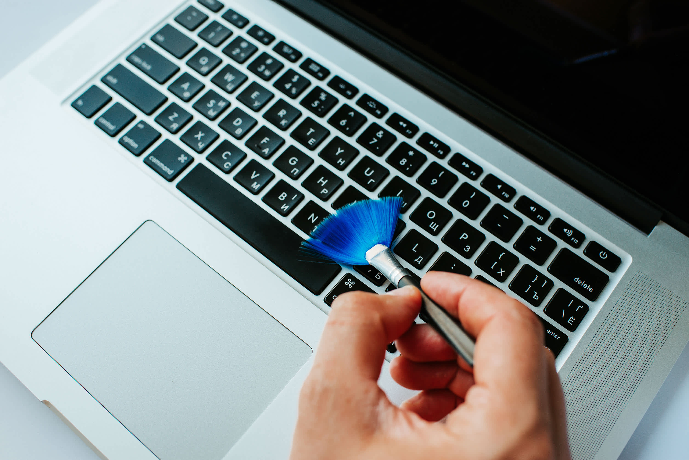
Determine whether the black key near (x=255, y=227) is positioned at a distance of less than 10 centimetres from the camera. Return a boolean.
false
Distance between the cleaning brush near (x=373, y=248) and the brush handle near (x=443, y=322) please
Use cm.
7.3 centimetres
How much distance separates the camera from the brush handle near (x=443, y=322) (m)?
0.253 metres
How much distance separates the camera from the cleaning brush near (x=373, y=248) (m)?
0.313 metres
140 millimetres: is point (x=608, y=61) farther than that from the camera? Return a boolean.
true
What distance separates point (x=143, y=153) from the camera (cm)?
36.3 centimetres
